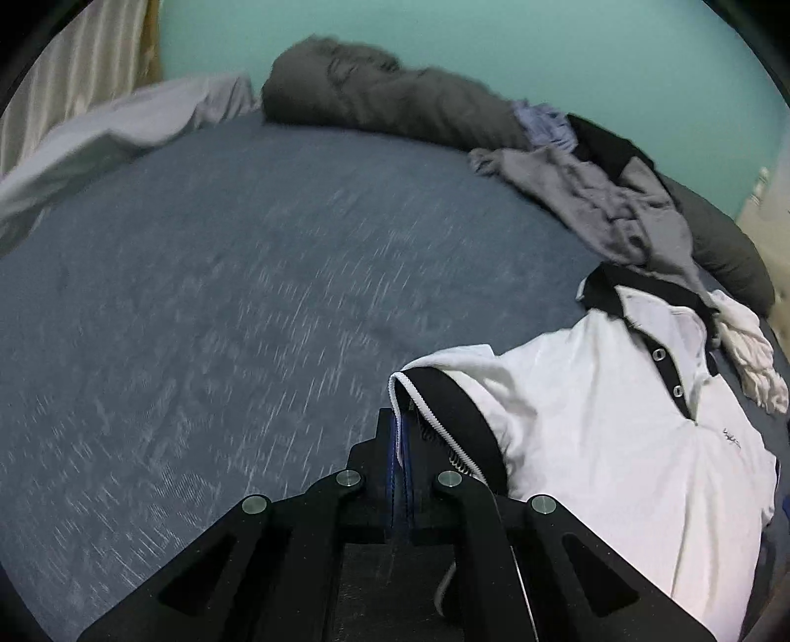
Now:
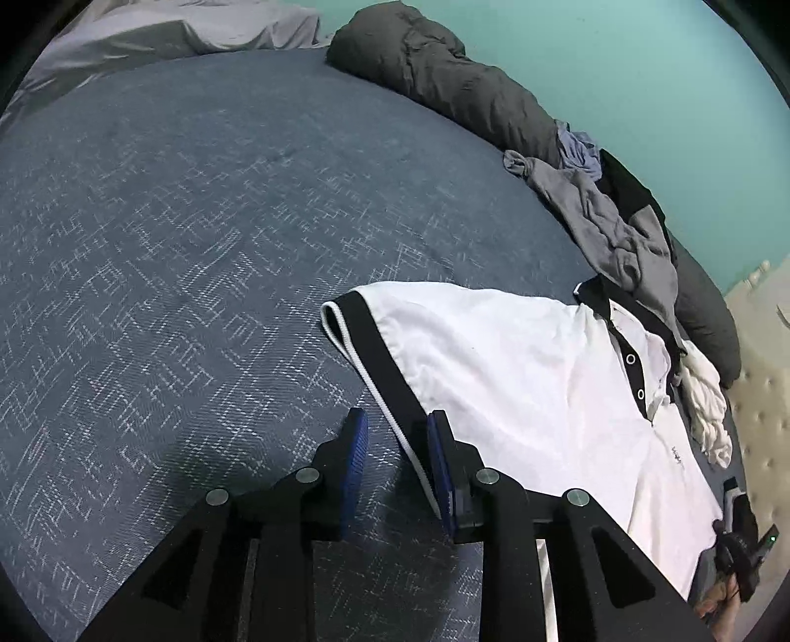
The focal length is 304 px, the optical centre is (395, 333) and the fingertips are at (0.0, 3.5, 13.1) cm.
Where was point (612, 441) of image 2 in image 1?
[648, 462]
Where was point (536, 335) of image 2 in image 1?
[528, 393]
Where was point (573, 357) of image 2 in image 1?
[581, 390]
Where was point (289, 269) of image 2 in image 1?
[220, 417]
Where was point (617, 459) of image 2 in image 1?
[658, 480]
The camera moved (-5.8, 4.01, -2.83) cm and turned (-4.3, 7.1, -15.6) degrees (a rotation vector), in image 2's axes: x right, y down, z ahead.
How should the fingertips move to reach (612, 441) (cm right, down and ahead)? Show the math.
Same point in image 1: (648, 462)
Lens distortion: large, but it has little effect on this depth
Without the rotation = (648, 462) rotated by (4.3, -7.1, 15.6) degrees = (549, 478)
Disparity in x = 549 - 612 = -63 px
Pixels from centre = 549 - 395 = 154 px
Depth = (focal length * move right - pixels from centre * move ahead) / disparity = (304 * (-5.8) - 154 * (-2.83)) / (-63) = (-1763.2 - (-435.82)) / (-63) = -1327.38 / (-63) = 21.1 cm
Right of the camera ~ 19.7 cm
Down from the camera ~ 9.7 cm
From the fingertips = (right, down, depth) - fingertips = (19.7, 9.7, 21.1) - (0.0, 3.5, 13.1) = (19.7, 6.2, 8.0) cm
Between the fingers? no
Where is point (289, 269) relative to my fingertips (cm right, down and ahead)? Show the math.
Same point in image 1: (220, 417)
Lens distortion: too large to triangulate
Depth by eye ~ 16.0 cm
Right of the camera ~ -5.9 cm
Down from the camera ~ -3.5 cm
From the fingertips = (right, down, depth) - fingertips = (-5.9, -3.5, 16.0) - (0.0, 3.5, 13.1) = (-5.9, -7.0, 2.9) cm
Between the fingers? no
